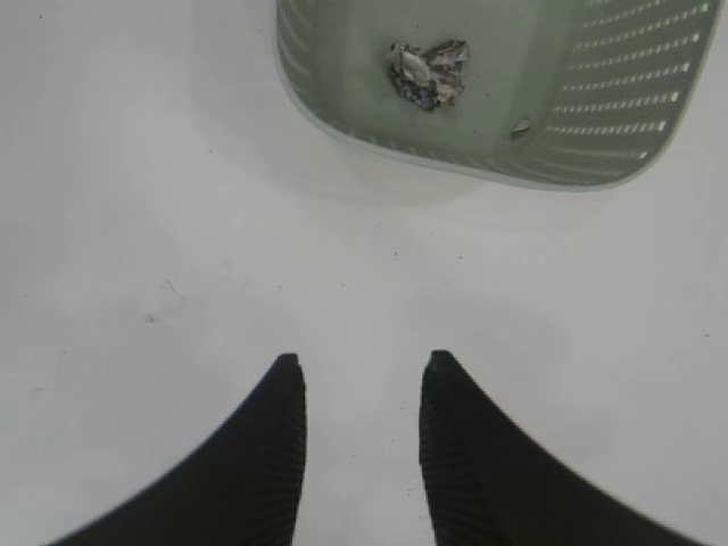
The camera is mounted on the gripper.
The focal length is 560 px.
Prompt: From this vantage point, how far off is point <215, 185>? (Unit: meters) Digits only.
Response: 0.274

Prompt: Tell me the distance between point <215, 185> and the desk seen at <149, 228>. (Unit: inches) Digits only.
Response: 1.5

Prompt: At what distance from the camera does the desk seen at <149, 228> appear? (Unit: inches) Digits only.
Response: 10.7

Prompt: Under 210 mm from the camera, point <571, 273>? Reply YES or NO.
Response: NO

